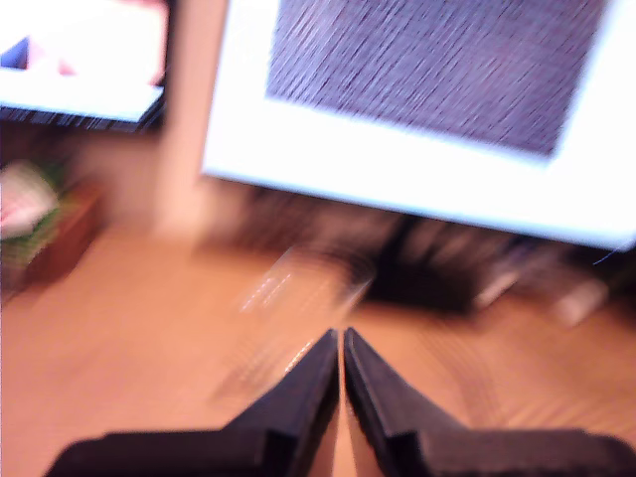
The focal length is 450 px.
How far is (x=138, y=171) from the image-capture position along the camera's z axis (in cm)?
55.7

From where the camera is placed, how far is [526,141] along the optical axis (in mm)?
501

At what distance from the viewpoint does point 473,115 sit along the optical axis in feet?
1.580

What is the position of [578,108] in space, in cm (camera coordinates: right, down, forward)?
(27.2, -15.2, 49.4)

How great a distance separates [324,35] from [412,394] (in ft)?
1.376

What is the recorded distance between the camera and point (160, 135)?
20.12 inches

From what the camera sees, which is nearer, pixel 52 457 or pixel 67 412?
pixel 52 457

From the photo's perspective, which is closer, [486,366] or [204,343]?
[204,343]

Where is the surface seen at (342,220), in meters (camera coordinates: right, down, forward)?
(0.019, -0.040, 0.647)

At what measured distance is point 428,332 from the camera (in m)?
0.496

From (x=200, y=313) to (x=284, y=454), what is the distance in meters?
0.382

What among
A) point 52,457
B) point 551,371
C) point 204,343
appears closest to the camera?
point 52,457

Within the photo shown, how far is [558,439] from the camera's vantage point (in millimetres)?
56

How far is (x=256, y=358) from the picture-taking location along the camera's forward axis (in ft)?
1.270

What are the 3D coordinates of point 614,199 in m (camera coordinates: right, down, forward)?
(0.346, -0.059, 0.548)

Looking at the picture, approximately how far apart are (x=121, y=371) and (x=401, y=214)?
0.413 metres

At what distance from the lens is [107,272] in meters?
0.457

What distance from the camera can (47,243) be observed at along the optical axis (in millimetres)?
402

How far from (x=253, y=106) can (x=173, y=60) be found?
0.115 metres

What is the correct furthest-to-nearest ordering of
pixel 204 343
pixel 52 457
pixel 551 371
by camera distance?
pixel 551 371 → pixel 204 343 → pixel 52 457

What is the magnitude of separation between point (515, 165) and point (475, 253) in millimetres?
217

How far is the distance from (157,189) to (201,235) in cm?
7.8

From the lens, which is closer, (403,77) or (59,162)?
(403,77)
